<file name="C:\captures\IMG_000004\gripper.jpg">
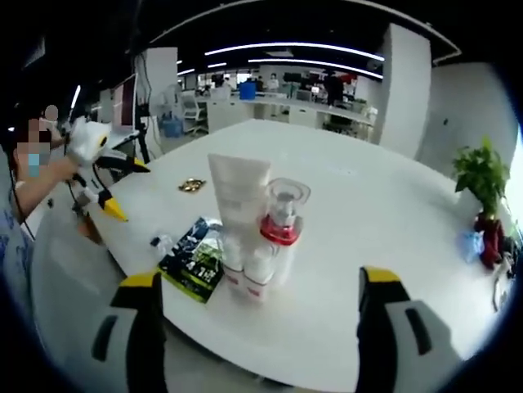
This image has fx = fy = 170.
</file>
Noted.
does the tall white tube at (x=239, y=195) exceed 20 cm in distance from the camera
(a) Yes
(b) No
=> b
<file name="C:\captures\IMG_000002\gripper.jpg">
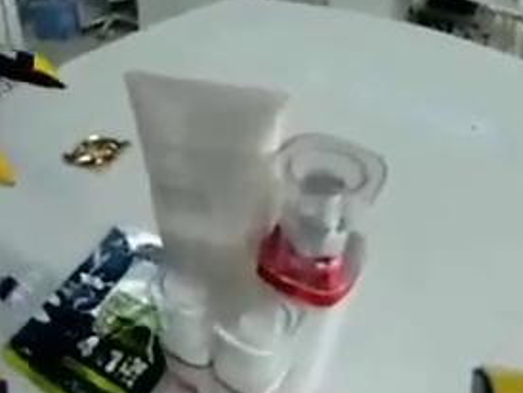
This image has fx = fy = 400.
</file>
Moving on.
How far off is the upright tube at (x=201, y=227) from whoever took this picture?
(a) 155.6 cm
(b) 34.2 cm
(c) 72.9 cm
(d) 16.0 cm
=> d
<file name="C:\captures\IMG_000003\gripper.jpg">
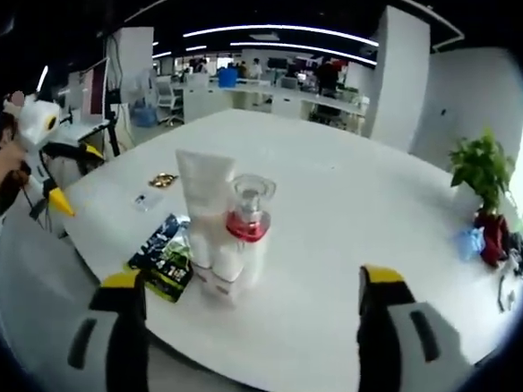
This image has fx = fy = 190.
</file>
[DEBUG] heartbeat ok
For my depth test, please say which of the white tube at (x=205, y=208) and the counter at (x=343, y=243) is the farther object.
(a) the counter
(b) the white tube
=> a
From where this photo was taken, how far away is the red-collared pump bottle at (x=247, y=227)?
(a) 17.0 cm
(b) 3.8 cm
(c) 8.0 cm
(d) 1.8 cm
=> a
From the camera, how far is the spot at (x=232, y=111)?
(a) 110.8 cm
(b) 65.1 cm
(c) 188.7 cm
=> a
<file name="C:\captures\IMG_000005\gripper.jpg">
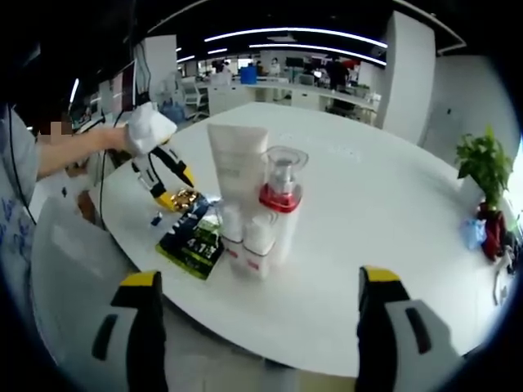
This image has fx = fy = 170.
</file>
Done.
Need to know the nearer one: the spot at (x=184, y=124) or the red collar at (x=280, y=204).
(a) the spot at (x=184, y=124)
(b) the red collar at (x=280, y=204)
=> b
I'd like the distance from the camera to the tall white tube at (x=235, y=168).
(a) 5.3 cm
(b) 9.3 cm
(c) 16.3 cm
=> c
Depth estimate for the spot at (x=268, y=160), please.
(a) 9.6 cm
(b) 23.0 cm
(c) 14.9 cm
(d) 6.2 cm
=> c
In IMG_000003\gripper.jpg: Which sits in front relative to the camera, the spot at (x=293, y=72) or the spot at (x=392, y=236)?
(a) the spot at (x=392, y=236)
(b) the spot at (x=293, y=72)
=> a
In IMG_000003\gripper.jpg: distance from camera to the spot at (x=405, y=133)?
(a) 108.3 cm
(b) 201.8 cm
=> b
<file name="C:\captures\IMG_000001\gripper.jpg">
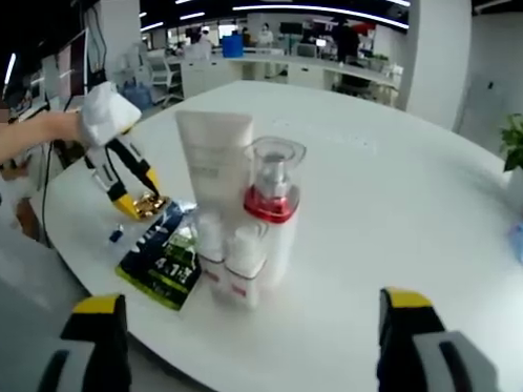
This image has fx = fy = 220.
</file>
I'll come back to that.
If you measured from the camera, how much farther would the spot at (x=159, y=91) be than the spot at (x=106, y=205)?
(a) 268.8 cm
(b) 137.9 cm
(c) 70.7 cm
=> a
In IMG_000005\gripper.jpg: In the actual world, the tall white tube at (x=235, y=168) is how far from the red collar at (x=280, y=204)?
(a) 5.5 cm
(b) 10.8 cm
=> a
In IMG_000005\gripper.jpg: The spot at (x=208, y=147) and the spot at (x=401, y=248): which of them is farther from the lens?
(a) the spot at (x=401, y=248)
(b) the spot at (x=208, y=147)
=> b
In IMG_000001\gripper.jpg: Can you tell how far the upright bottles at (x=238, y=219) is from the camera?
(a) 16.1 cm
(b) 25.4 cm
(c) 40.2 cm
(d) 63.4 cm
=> a
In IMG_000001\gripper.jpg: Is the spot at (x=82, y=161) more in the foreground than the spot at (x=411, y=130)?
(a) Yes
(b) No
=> a
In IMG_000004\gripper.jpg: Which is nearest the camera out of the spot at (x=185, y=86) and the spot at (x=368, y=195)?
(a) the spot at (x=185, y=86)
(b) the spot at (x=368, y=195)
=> b
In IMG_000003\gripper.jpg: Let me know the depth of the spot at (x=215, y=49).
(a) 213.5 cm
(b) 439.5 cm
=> b
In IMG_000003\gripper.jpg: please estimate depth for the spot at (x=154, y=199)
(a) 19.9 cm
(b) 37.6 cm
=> b
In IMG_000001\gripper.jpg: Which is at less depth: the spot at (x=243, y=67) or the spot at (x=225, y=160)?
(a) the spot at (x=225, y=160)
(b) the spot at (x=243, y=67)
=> a
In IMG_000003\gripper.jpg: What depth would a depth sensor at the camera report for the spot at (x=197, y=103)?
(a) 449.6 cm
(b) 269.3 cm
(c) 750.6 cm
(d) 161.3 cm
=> b
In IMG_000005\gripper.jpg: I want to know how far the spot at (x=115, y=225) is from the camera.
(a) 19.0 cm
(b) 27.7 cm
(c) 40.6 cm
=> b
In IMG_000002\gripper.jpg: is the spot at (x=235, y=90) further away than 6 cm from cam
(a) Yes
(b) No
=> a
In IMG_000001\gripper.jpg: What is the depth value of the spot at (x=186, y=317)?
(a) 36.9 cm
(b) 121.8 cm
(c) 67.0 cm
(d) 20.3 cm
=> d
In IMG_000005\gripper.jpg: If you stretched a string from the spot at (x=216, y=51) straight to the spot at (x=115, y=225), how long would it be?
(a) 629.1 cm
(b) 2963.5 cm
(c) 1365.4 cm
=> a
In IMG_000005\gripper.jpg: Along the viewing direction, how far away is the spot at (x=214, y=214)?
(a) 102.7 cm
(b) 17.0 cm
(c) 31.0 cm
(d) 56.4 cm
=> c
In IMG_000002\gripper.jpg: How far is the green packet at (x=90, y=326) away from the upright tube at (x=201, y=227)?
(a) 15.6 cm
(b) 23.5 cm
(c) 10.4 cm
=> a
